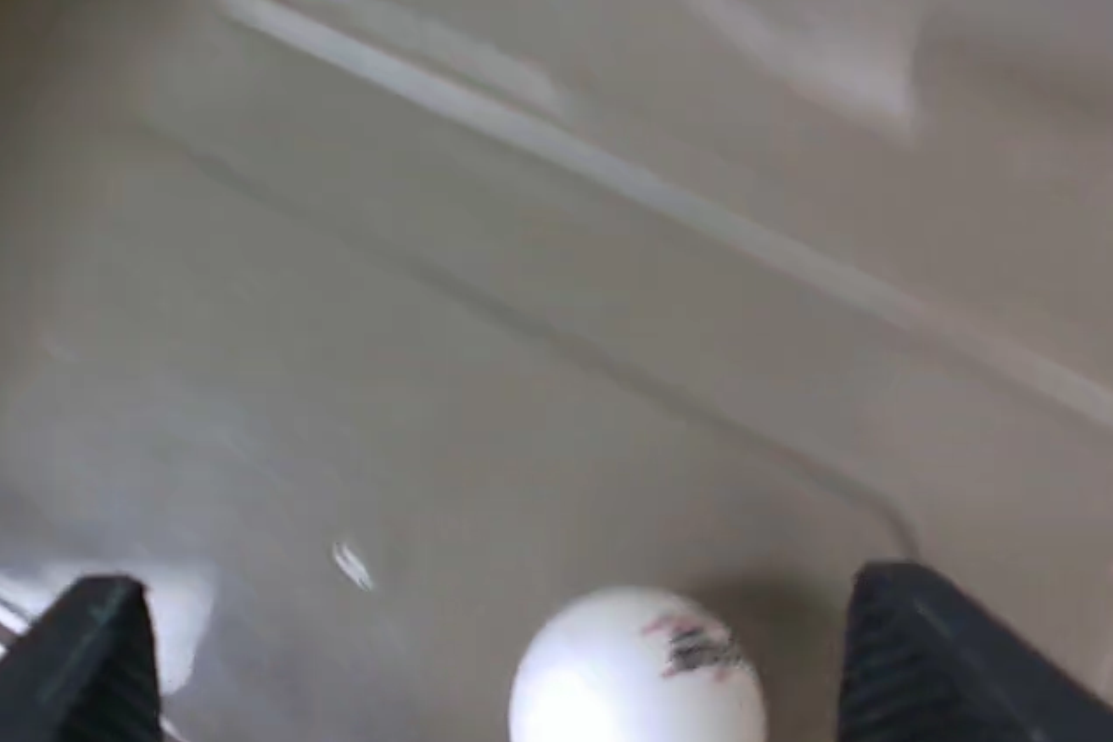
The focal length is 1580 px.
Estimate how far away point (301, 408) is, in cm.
29.6
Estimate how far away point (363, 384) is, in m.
0.293
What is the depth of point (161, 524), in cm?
30.2
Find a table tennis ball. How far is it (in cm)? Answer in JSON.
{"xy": [636, 709], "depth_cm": 23.4}
